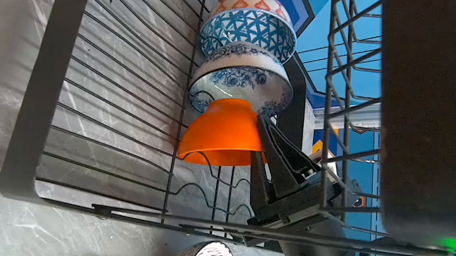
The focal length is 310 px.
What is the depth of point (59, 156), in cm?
24.4
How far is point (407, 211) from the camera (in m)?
0.077
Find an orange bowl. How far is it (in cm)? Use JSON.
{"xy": [220, 135], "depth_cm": 28.6}
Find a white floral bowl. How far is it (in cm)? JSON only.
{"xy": [241, 71], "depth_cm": 33.4}
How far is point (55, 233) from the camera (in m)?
0.243
